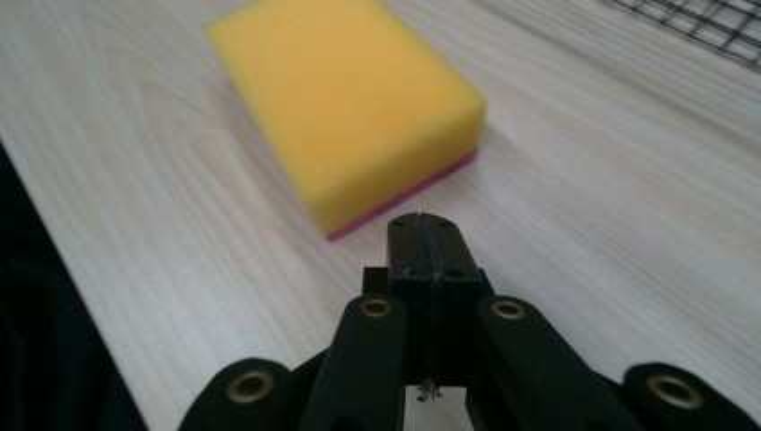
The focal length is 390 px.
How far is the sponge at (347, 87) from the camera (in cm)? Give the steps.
Actual size ~ 6.6 cm
Endpoints: (266, 135), (422, 43)
Size in pixels = sqrt((422 - 266)**2 + (135 - 43)**2) = 181 px
Depth = focal length * actual size / size in pixels = 390 * 6.6 / 181 = 14.2 cm
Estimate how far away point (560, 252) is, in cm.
13.5
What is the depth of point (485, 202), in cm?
14.7
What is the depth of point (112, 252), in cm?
15.6
